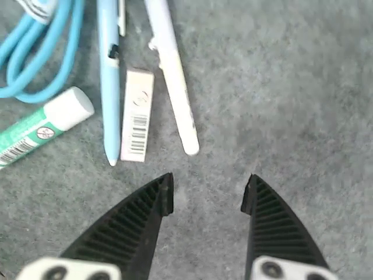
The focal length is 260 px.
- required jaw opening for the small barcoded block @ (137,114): 0.6 inches
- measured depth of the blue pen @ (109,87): 6.5 inches
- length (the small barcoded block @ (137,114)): 2.4 inches
